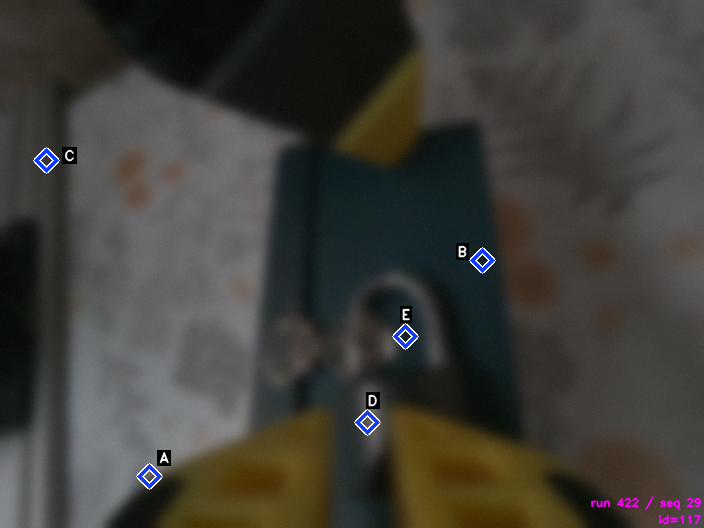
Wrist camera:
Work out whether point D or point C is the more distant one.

Point C.

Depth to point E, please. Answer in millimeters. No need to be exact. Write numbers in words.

One hundred twenty-two millimetres.

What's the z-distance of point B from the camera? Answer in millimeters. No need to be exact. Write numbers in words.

One hundred twenty-three millimetres.

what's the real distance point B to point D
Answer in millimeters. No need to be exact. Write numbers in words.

Fifty-five millimetres.

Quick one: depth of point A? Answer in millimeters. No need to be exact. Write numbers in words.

Two hundred sixty-five millimetres.

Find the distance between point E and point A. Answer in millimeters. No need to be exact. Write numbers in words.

Two hundred thirty-two millimetres.

